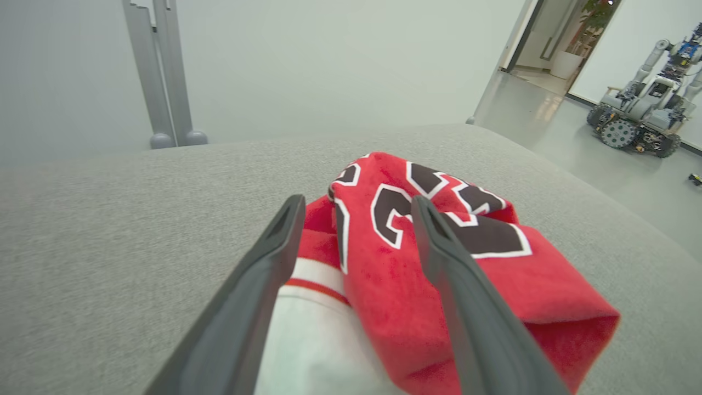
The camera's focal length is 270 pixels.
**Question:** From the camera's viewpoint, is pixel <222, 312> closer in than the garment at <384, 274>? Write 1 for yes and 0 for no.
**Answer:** 1

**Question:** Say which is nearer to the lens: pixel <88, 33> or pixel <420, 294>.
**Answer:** pixel <420, 294>

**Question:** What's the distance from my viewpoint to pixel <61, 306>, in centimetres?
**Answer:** 14.3cm

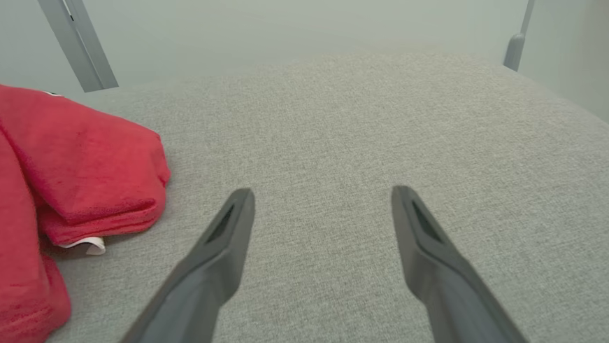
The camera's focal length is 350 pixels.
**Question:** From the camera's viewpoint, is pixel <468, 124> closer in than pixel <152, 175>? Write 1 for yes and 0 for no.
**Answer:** 0

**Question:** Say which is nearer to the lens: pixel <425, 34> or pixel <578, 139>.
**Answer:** pixel <578, 139>

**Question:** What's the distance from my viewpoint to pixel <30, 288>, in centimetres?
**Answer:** 16.8cm

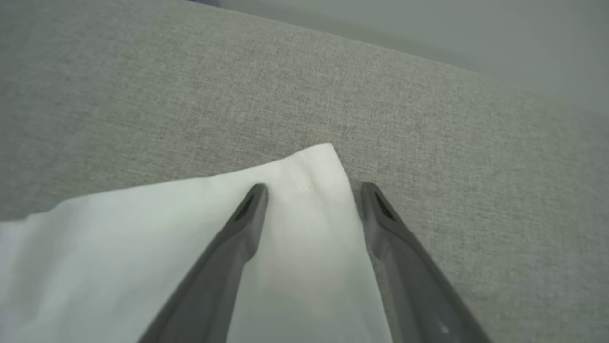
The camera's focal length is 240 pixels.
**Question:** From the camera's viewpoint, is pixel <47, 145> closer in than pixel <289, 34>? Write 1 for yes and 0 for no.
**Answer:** 1

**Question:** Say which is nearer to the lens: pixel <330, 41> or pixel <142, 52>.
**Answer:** pixel <142, 52>

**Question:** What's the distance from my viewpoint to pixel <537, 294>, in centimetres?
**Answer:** 11.2cm

